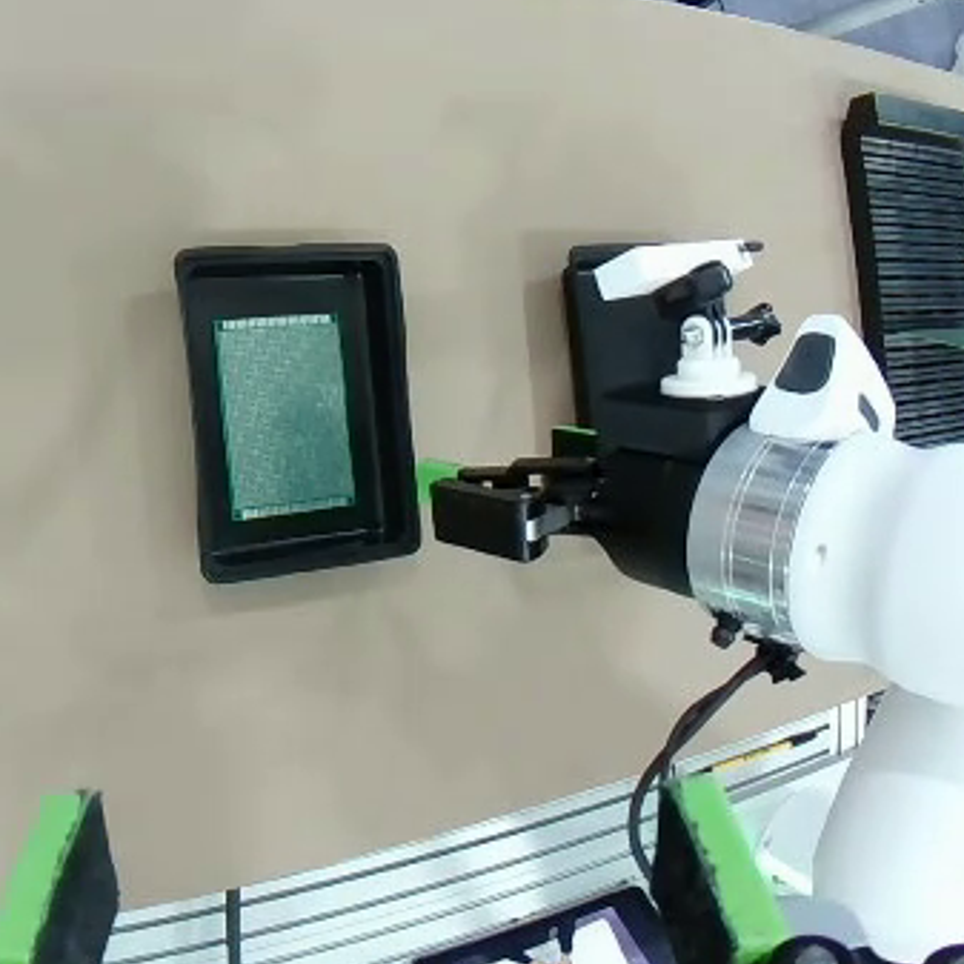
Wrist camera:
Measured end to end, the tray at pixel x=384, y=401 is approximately 19 cm.
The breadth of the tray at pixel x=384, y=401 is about 13 cm.
